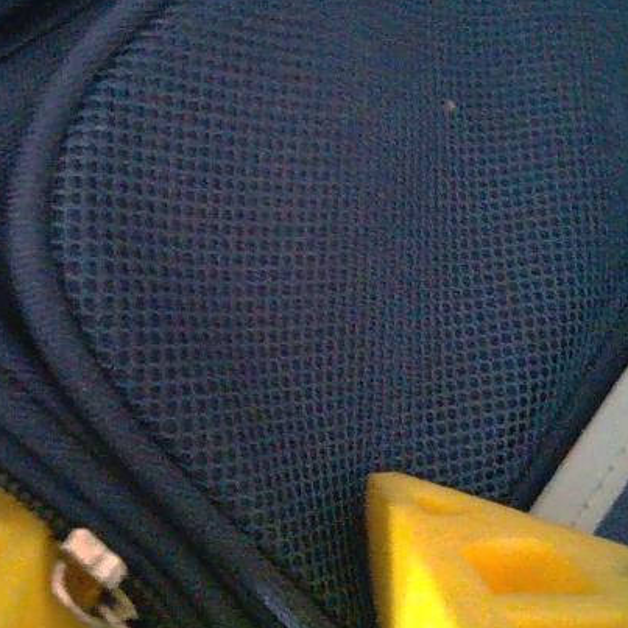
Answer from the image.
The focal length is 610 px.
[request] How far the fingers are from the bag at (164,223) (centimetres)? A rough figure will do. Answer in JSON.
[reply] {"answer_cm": 4}
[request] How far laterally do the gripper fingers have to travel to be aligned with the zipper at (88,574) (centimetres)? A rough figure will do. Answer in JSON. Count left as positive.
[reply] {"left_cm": 2}
